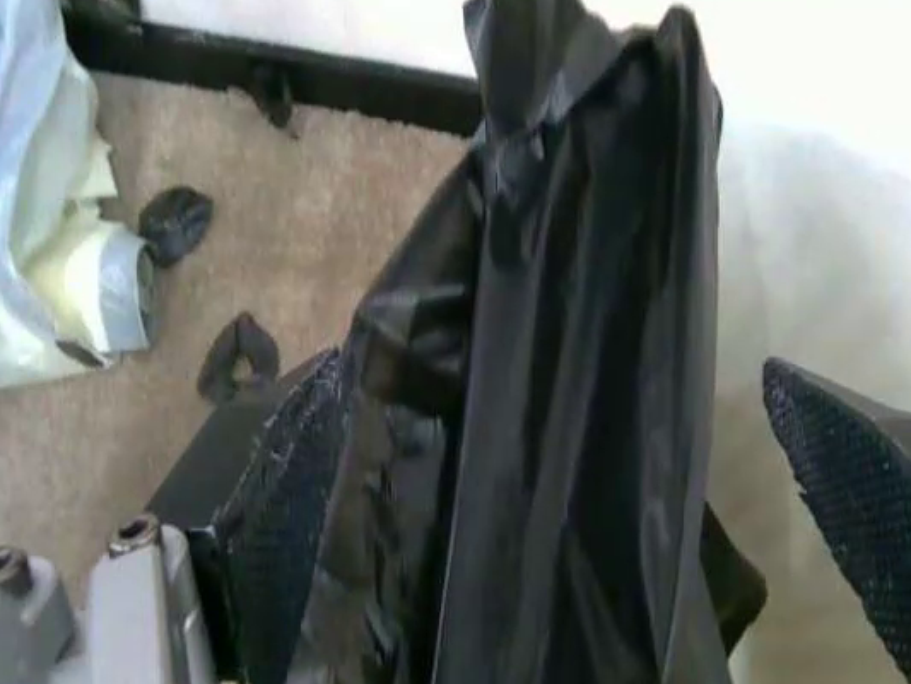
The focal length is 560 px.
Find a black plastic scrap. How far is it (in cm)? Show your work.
Position in the image: (175, 219)
Edge pixels: (157, 197), (194, 246)
Span in pixels = sqrt((194 - 157)**2 + (246 - 197)**2) = 61 px
True span ~ 5.2 cm
Distance from the camera = focal length * true span / span in pixels = 560 * 5.2 / 61 = 47.7 cm
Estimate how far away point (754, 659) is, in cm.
33.6
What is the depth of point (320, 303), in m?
0.486
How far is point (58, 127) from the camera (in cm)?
43.4
